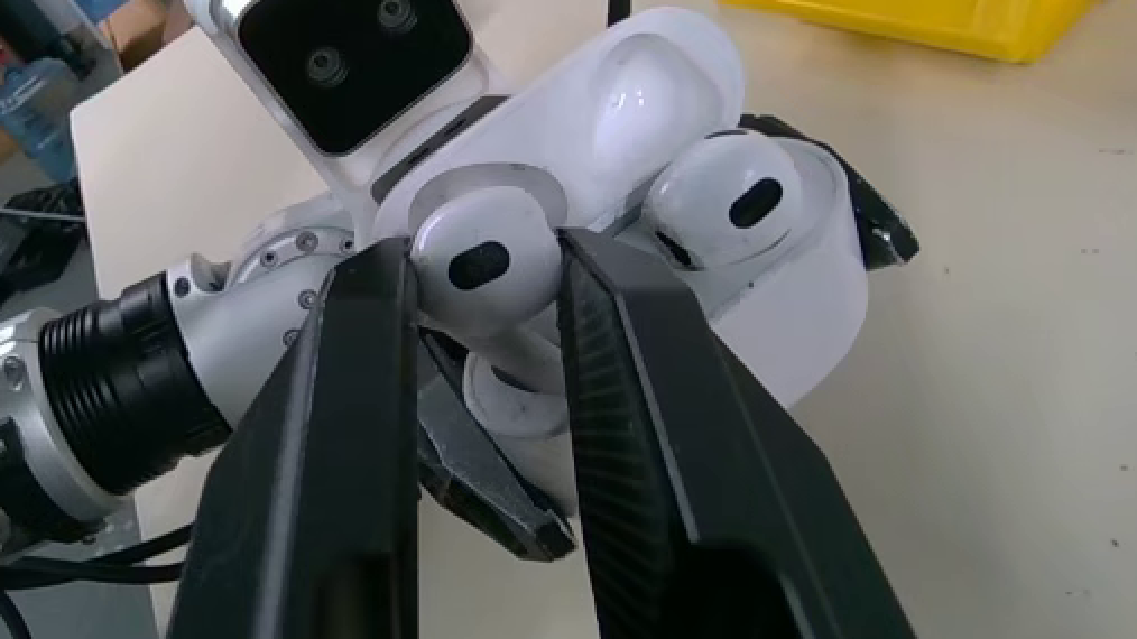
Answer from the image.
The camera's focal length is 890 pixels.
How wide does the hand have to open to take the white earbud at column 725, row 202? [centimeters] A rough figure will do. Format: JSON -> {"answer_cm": 2}
